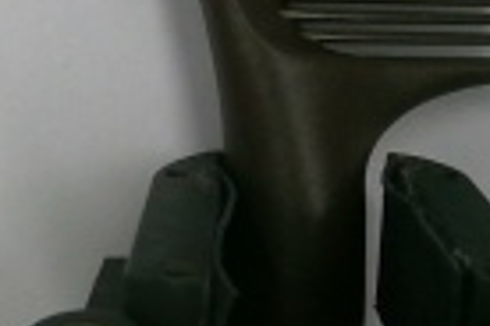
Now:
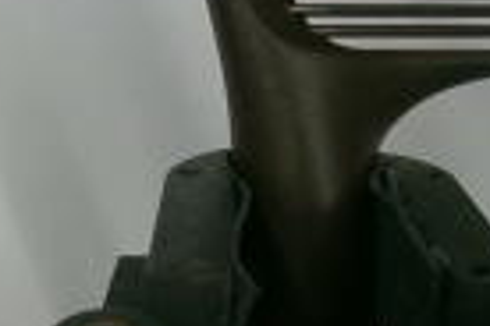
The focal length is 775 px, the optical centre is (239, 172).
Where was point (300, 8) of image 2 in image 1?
moved
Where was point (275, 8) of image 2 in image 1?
moved
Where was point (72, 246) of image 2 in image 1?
out of view
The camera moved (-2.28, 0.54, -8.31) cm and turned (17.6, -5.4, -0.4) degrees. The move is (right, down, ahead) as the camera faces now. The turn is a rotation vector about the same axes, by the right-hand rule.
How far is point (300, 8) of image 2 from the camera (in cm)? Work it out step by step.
In image 1: it moved, so can't triangulate
Estimated depth ~ 8.3 cm
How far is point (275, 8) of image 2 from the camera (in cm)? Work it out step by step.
In image 1: it moved, so can't triangulate
Estimated depth ~ 8.1 cm
